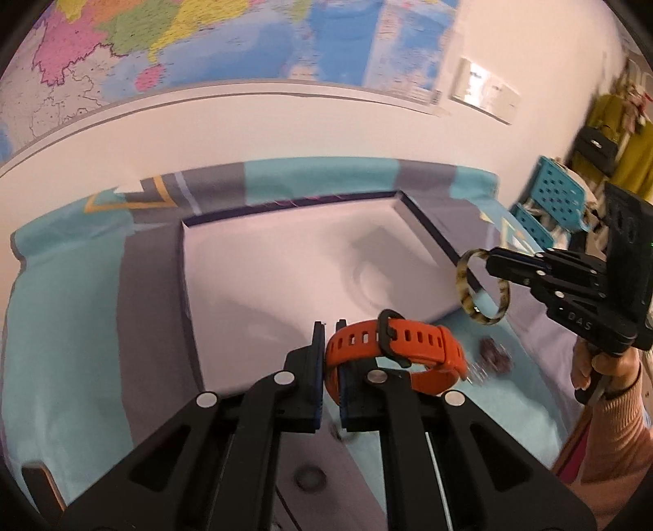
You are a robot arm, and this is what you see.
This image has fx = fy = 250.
**Question:** Camera-to-spot at (263, 271) range?
(1) 246 mm
(2) 460 mm
**Answer:** (1) 246 mm

**Question:** Camera-to-spot at (443, 161) range?
(1) 216 mm
(2) 448 mm
(3) 1933 mm
(4) 931 mm
**Answer:** (2) 448 mm

**Question:** Camera-to-spot at (139, 347) range?
(1) 289 mm
(2) 498 mm
(3) 168 mm
**Answer:** (3) 168 mm

**Question:** Camera-to-spot at (157, 190) range?
(1) 148 mm
(2) 444 mm
(3) 256 mm
(4) 770 mm
**Answer:** (3) 256 mm

**Question:** Camera-to-spot at (415, 206) range?
(1) 329 mm
(2) 571 mm
**Answer:** (1) 329 mm

